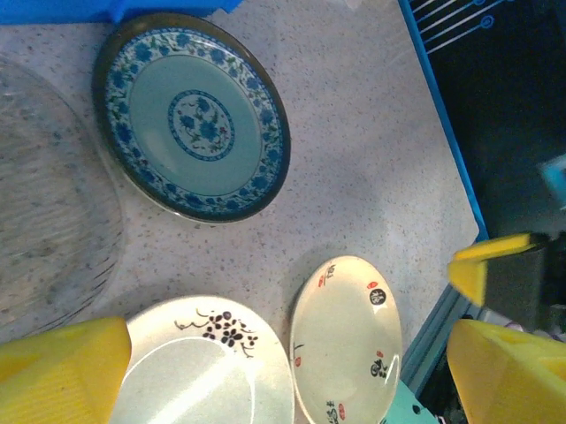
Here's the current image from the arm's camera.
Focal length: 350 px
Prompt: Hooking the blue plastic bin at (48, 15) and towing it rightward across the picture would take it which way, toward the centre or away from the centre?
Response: toward the centre

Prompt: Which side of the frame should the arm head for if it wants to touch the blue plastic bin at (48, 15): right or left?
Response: left

